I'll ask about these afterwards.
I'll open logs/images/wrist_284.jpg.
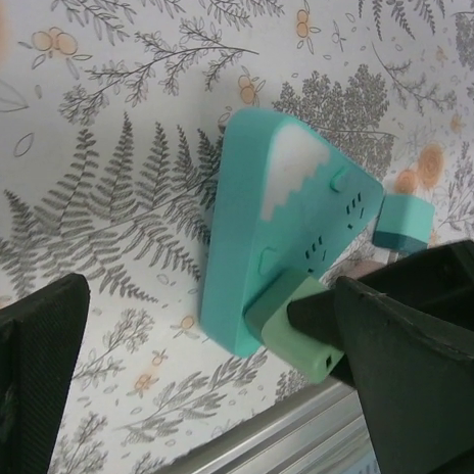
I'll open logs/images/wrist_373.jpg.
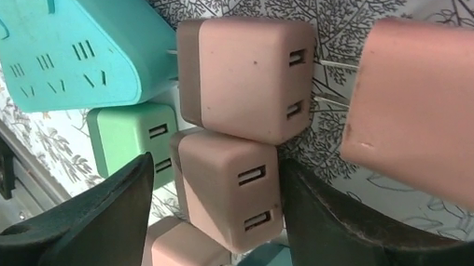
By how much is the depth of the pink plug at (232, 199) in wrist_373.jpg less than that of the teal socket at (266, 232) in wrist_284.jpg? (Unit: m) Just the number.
0.069

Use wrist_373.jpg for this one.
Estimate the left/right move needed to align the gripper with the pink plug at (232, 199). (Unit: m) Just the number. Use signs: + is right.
0.006

